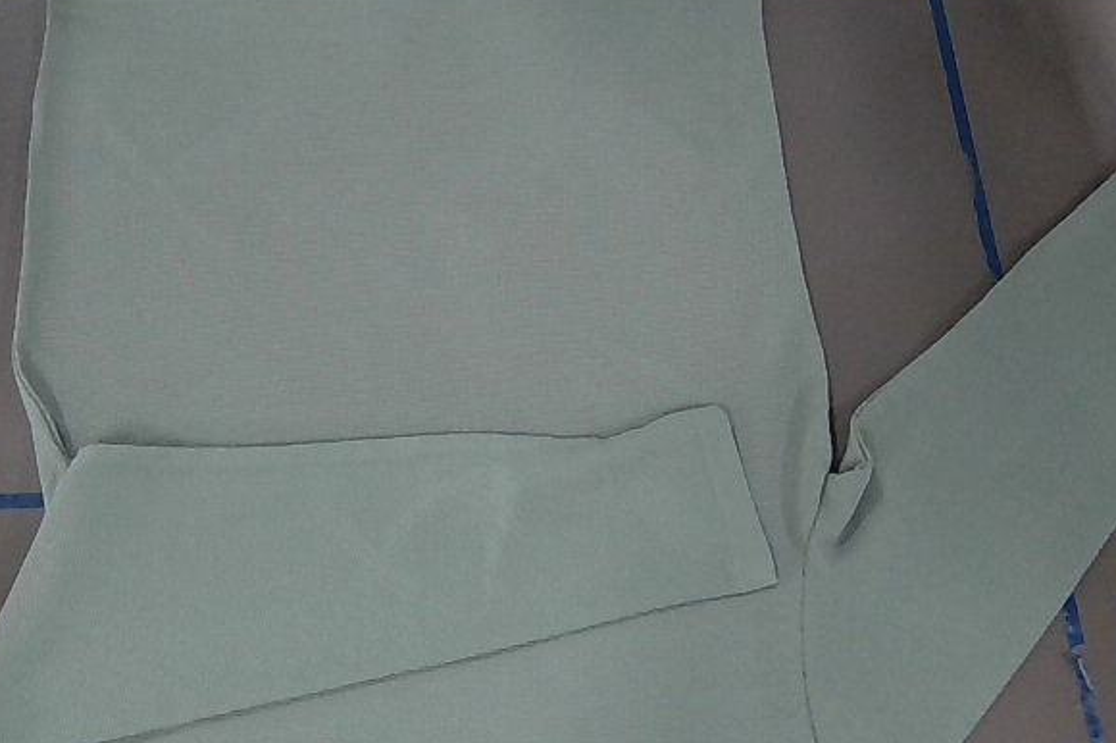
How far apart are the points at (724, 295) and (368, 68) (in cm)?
30.3
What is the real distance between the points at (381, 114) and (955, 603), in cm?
50.0
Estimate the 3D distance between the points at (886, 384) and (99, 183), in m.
0.549
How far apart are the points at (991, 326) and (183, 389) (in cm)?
53.5
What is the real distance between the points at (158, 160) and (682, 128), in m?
0.369
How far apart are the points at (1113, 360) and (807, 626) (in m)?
0.286
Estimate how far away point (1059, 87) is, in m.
0.980
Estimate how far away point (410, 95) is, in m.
0.955
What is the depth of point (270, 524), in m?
0.814
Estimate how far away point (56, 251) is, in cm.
88.7
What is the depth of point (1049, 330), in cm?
89.5
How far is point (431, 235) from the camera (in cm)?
90.7
